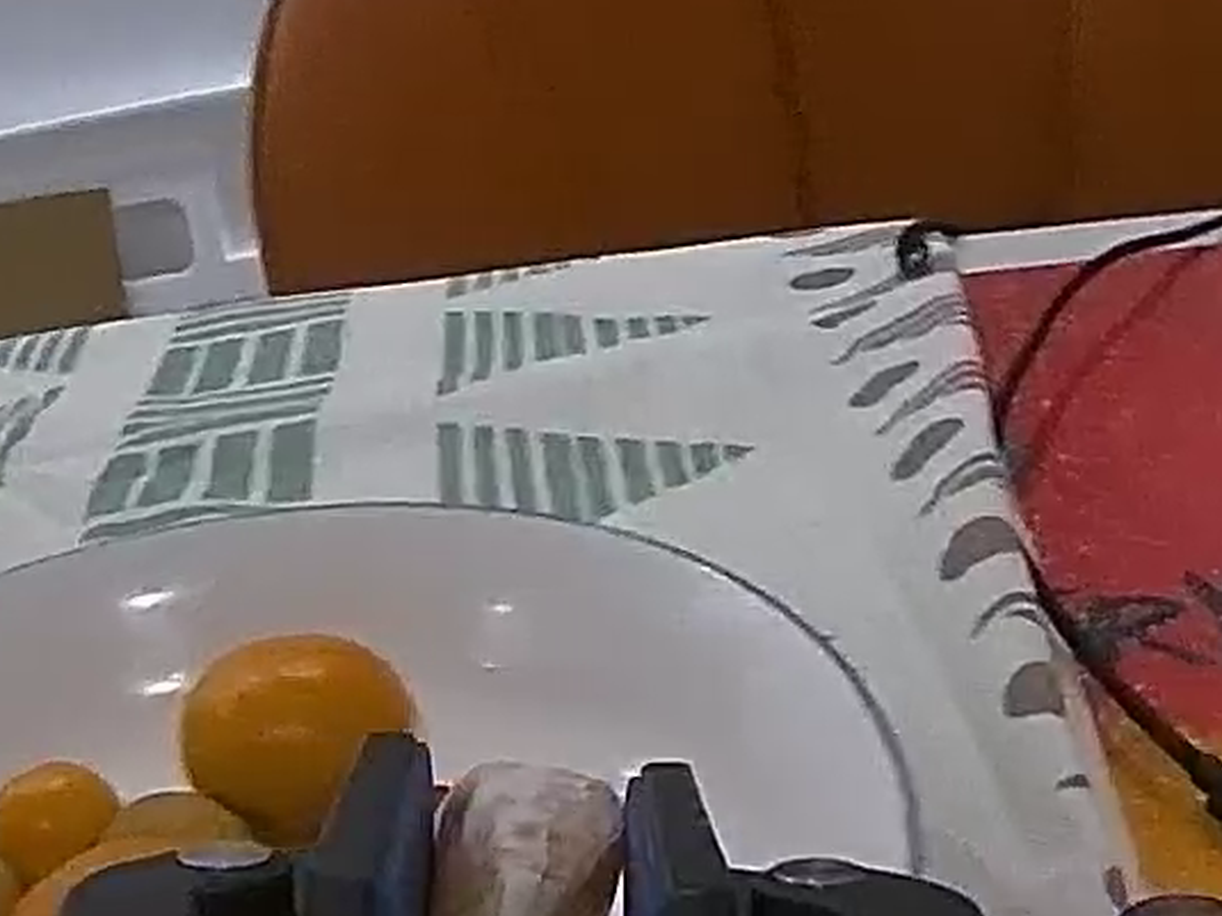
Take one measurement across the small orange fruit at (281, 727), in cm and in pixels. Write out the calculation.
Physical size ~ 3.3 cm
Opposite edges: (219, 798), (356, 644)
Apparent size = sqrt((356 - 219)**2 + (798 - 644)**2) = 206 px
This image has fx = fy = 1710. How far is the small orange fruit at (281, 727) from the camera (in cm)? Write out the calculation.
Depth = focal length * physical size / apparent size = 1710 * 3.3 / 206 = 27.4 cm
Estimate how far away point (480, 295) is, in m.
0.51
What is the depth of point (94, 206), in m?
1.73
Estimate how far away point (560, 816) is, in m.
0.13
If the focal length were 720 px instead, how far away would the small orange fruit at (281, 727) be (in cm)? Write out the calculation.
Depth = focal length * physical size / apparent size = 720 * 3.3 / 206 = 11.5 cm
